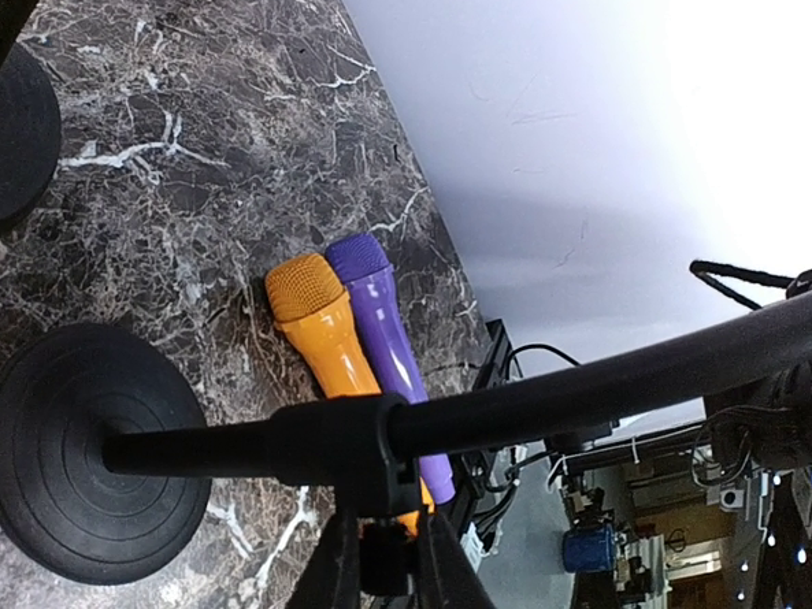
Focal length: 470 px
Sideways bump of the microphone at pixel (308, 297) with the gripper: trailing edge is right or left, camera view?
Options: right | left
right
Starting at the middle of the photo, does the path to the clip stand at pixel (3, 101) head towards or away from the left border?
Options: away from | towards
towards
